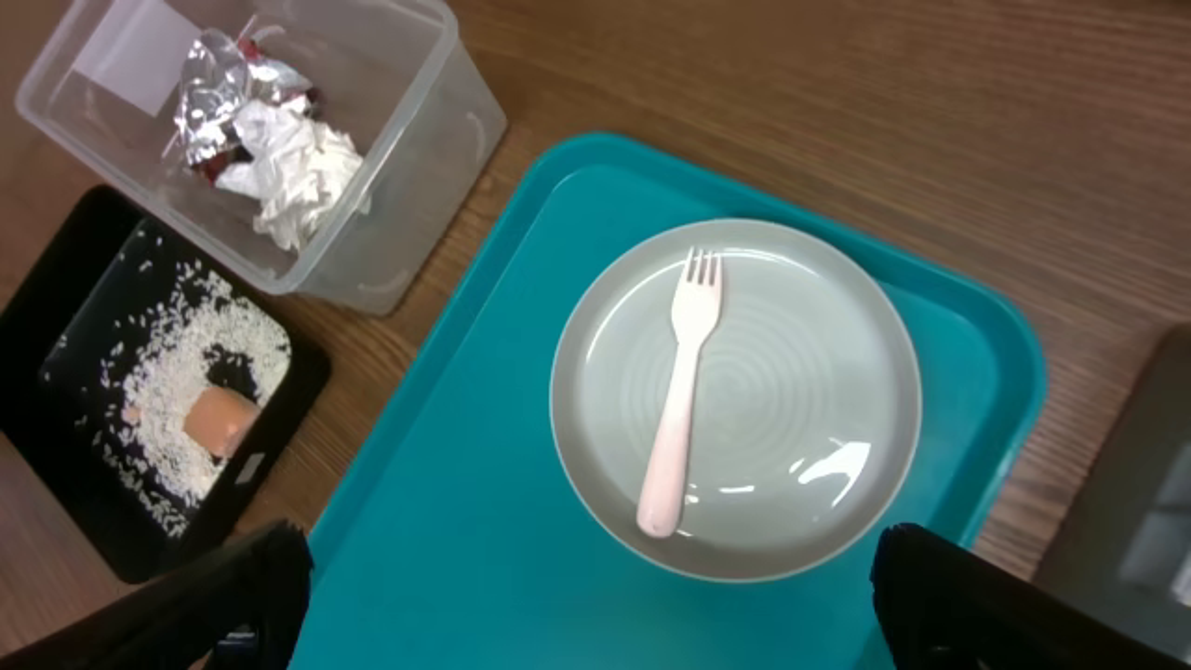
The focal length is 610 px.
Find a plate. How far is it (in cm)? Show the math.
Position in the image: (808, 391)
Opposite edges: (551, 400), (920, 400)
Apparent span = 920 − 551 = 369 px
True span ≈ 18.6 cm
Distance = focal length × true span / apparent span = 610 × 18.6 / 369 = 30.7 cm
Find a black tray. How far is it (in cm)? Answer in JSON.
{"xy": [88, 263], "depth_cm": 48.6}
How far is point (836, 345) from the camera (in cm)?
31.5
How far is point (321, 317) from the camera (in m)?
0.423
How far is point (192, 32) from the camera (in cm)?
48.6
